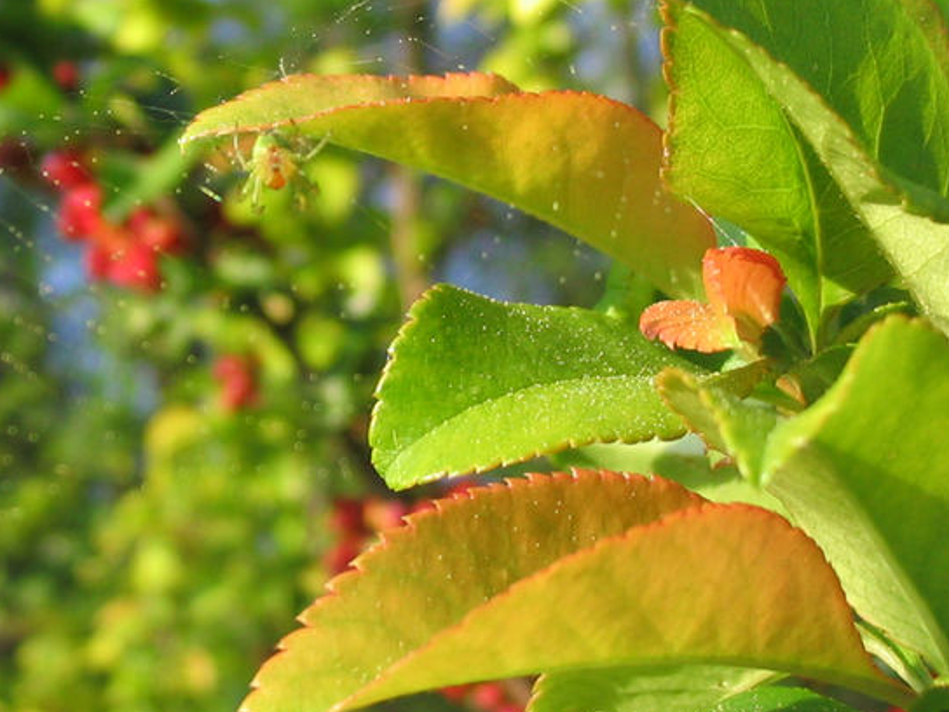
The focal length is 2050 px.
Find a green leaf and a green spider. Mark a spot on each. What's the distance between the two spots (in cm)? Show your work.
Green leaf: at (555, 599), depth ~ 13.6 cm
Green spider: at (278, 168), depth ~ 15.8 cm
Offset across the image ~ 3.6 cm
Depth offset = 15.8 - 13.6 = 2.2 cm
Distance = sqrt(offset across the image**2 + depth offset**2) = sqrt(3.6**2 + 2.2**2) = 4.2 cm
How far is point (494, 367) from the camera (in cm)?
14.7
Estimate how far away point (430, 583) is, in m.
0.14
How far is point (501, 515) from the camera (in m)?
0.14
